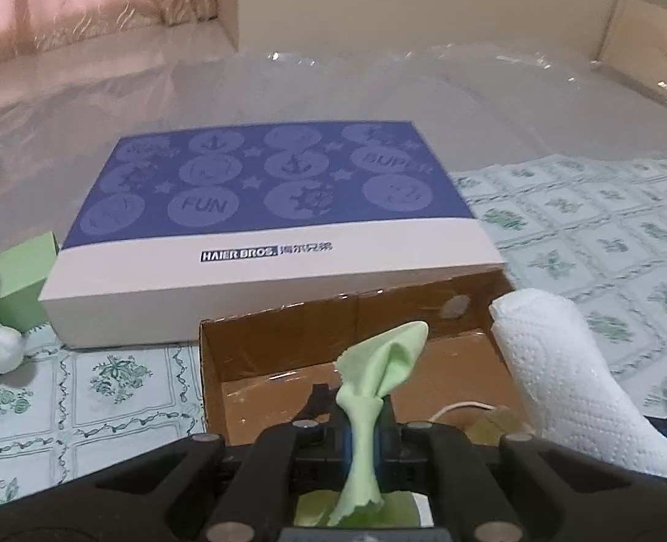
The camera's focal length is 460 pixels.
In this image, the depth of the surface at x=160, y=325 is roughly 32 centimetres.
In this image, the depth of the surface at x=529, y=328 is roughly 17 centimetres.
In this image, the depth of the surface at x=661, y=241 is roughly 45 centimetres.
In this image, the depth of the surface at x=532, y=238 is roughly 45 centimetres.
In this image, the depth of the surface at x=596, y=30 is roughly 124 centimetres.
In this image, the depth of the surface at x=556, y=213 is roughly 48 centimetres.
